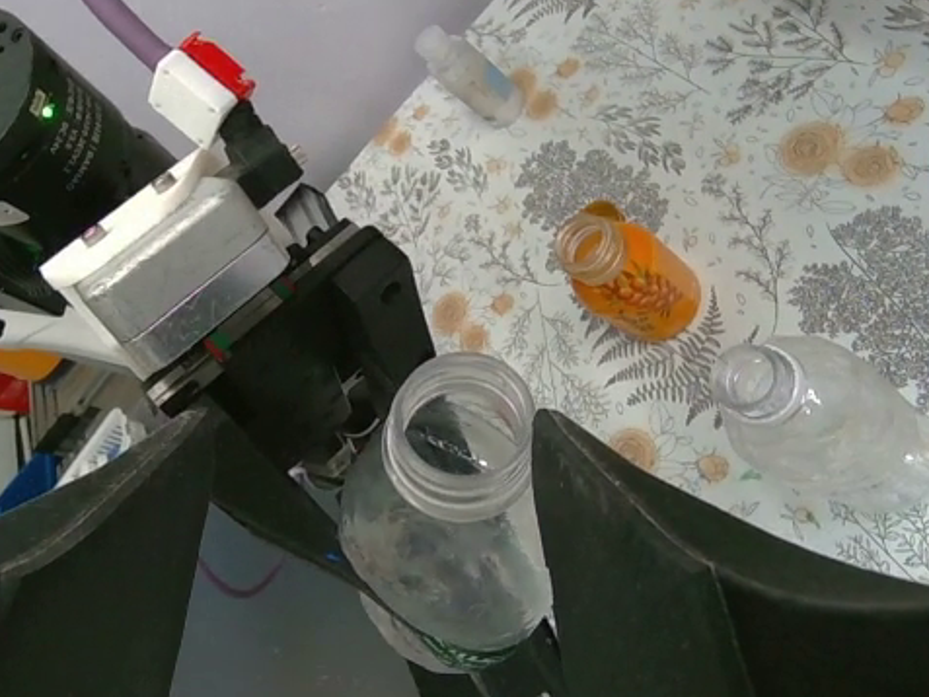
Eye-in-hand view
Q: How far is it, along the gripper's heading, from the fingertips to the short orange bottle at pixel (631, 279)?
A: Roughly 245 mm.
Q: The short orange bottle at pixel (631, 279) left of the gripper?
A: No.
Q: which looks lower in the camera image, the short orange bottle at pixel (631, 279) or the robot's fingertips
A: The robot's fingertips.
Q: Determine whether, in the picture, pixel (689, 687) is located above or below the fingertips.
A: Below.
